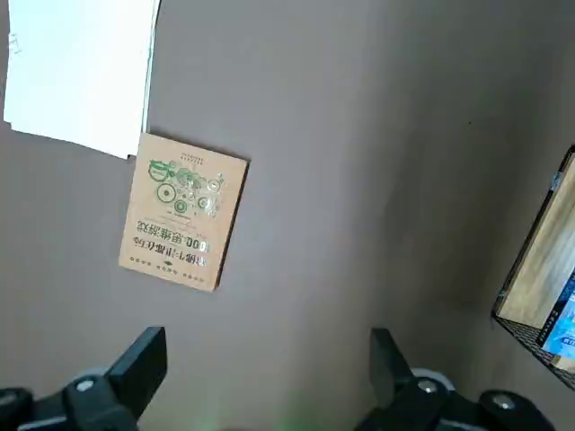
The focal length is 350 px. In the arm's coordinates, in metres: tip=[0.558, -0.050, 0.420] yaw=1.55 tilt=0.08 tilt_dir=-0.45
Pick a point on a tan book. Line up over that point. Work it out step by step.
Tan book: pixel (186, 186)
Going straight down, the gripper lands at: (296, 200)
Error right in the image ≈ -0.175 m
Error up in the image ≈ 0.025 m
Image right, in the arm's axes = (cos(yaw), sin(yaw)) = (cos(1.55), sin(1.55)) = (0.021, 1.000)
Image up, in the arm's axes = (-sin(yaw), cos(yaw)) = (-1.000, 0.021)
Move = error right · image right + error up · image up = -0.175 · (0.021, 1.000) + 0.025 · (-1.000, 0.021) = (-0.029, -0.174) m
Goal = tip + move = (0.558, -0.050) + (-0.029, -0.174) = (0.529, -0.224) m
Distance to move = √((-0.029)² + (-0.174)²) = 0.176 m
Already lined up (within 0.02 m)? 0.176 ≥ 0.02, so no
